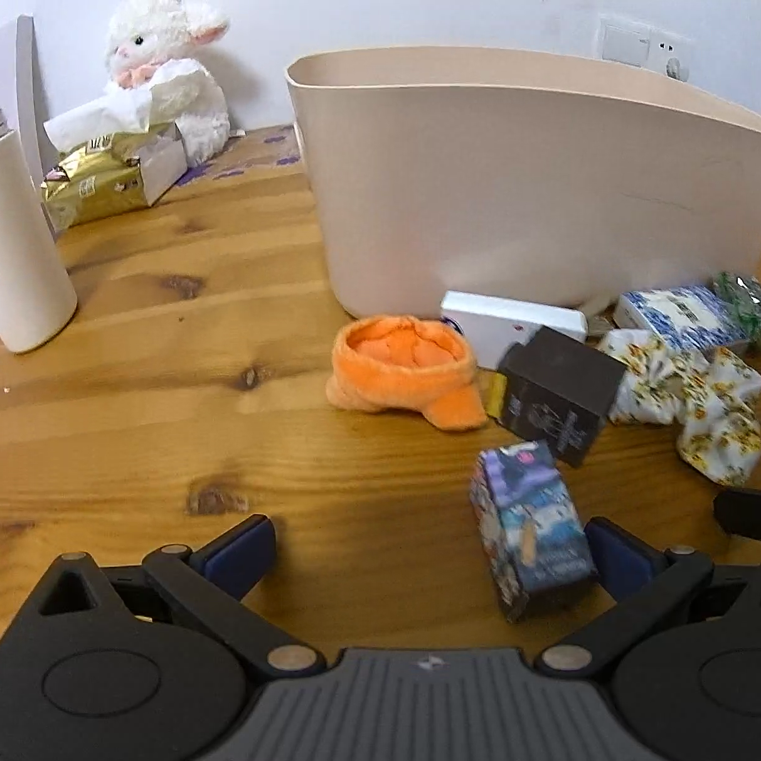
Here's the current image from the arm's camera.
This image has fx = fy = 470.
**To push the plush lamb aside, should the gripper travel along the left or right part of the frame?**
Left.

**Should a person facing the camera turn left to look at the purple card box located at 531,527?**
Yes.

